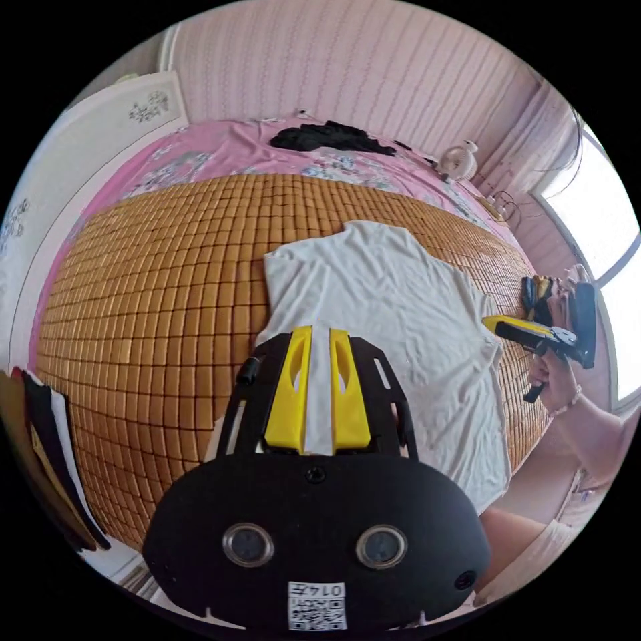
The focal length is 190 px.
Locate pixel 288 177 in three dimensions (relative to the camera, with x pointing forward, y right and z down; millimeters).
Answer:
(428, -97, -421)

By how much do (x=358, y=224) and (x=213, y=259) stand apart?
0.308m

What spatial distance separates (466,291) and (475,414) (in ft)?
0.993

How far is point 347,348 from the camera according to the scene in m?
0.103

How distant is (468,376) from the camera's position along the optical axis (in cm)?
30.4

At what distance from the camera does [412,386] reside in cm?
27.4

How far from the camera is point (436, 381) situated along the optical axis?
0.286 m

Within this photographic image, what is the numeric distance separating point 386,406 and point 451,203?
3.382 feet

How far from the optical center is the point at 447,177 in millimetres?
763

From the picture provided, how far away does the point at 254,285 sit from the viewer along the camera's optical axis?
286 millimetres

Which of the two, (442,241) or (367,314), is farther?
(442,241)

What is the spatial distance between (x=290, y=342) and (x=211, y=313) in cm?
21.5

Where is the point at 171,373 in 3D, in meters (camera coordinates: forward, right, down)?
(0.214, -0.214, 0.065)

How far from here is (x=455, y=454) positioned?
24.2 centimetres

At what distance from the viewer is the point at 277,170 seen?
0.447 meters

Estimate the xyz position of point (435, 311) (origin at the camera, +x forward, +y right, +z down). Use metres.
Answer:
(0.345, 0.231, -0.033)

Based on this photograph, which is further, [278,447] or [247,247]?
[247,247]

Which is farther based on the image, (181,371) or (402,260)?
(402,260)

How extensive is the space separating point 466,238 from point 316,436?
0.790m

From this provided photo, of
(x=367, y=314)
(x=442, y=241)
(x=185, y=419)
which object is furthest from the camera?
(x=442, y=241)

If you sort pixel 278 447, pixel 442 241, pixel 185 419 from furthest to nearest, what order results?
1. pixel 442 241
2. pixel 185 419
3. pixel 278 447

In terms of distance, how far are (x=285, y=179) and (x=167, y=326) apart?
47.3 centimetres

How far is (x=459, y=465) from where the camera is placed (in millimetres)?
235
